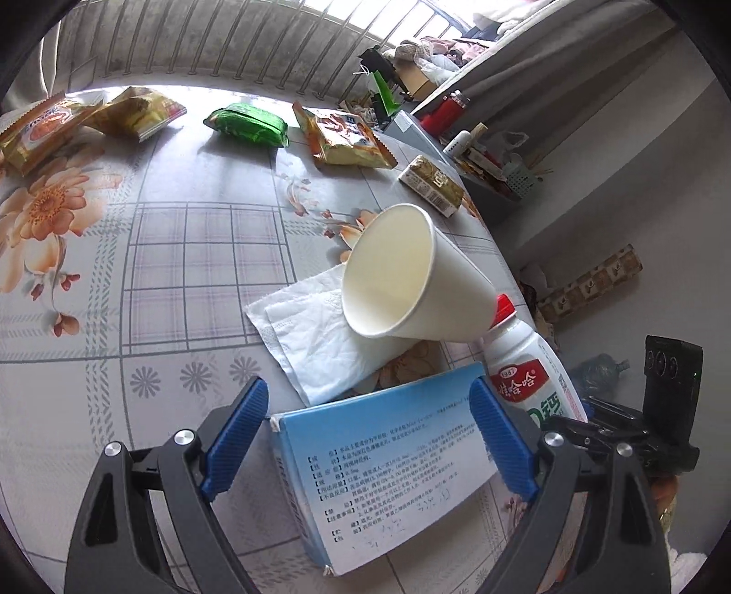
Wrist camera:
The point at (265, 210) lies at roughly 173 mm from the camera.
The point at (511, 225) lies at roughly 1175 mm from the camera.
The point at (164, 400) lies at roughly 94 mm from the camera.
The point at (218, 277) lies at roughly 135 mm from the camera.
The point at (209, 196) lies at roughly 153 mm from the camera.
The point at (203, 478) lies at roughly 55 mm from the camera.
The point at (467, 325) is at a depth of 153 mm.
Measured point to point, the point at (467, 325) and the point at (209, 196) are 180 mm apart.
